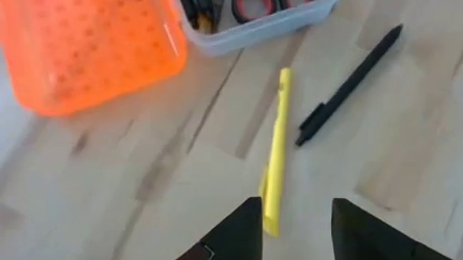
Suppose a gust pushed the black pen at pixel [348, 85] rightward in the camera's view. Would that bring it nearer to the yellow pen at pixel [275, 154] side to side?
no

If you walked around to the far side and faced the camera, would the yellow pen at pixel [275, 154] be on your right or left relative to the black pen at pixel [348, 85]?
right

